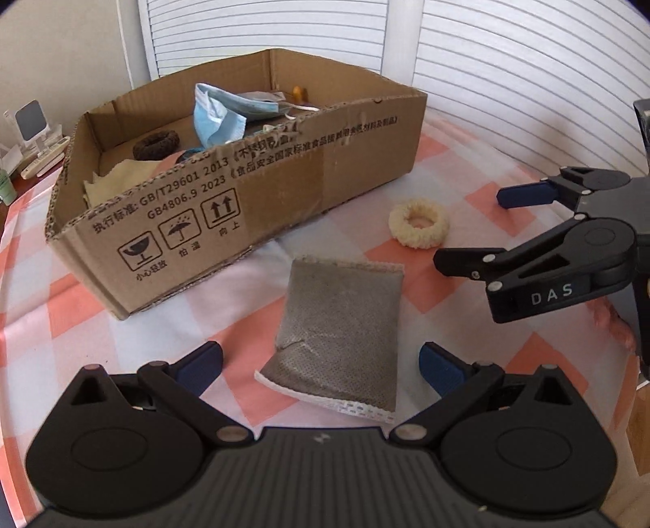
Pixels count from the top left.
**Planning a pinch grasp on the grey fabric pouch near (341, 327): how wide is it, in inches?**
Around 2.3 inches across.

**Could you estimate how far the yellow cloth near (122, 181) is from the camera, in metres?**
It's about 0.200 metres away.

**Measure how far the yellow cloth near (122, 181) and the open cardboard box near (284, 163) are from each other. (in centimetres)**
Best guess: 15.1 centimetres.

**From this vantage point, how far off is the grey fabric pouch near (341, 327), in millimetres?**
141 millimetres.

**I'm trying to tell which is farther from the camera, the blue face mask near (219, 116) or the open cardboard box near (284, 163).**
That's the blue face mask.

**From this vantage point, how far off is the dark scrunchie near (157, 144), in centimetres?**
22.6 centimetres or so.

